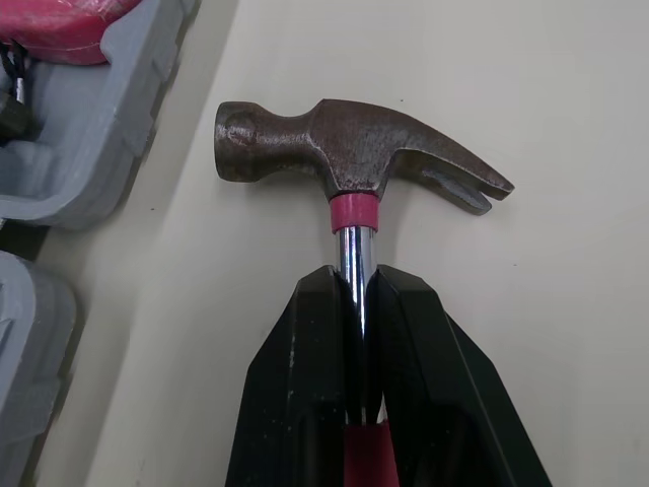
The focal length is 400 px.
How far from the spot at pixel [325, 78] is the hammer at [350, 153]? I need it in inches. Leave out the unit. 1.5
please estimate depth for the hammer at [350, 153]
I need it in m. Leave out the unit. 0.098
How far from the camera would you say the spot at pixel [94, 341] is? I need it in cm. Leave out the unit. 10.4
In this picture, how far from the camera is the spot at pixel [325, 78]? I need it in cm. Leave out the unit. 12.3
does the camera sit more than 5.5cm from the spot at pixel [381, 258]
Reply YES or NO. YES
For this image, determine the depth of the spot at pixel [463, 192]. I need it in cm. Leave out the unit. 10.7
